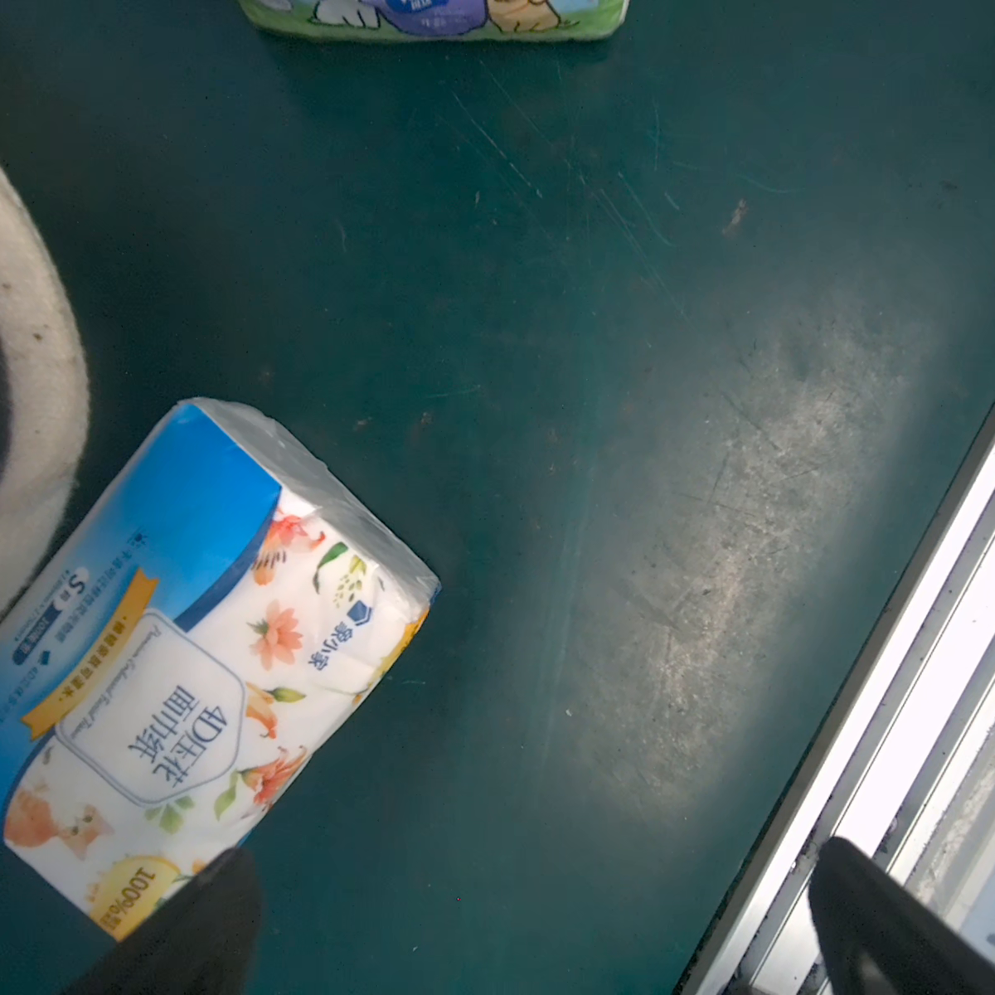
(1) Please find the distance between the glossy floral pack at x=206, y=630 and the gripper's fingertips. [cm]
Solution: approximately 10.1 cm
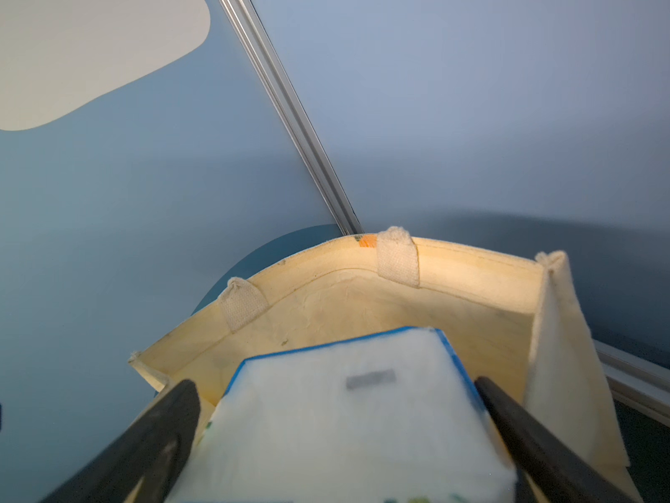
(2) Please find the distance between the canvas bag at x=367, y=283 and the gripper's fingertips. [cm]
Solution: approximately 13.6 cm
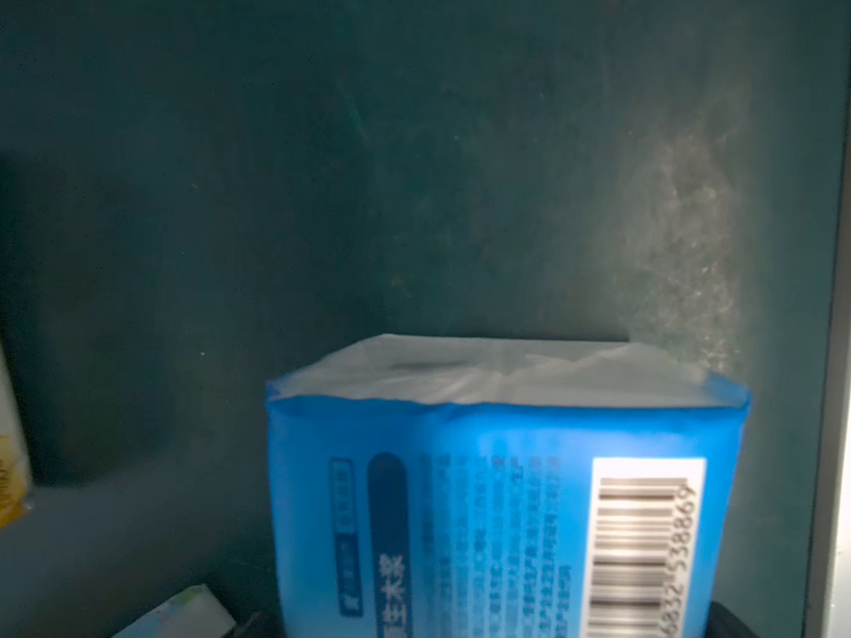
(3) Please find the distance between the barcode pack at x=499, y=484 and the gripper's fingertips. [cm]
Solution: approximately 3.8 cm
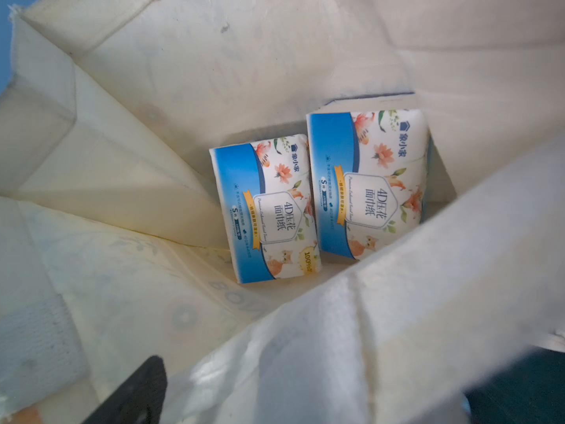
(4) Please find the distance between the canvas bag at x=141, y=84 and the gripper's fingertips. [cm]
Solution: approximately 20.9 cm
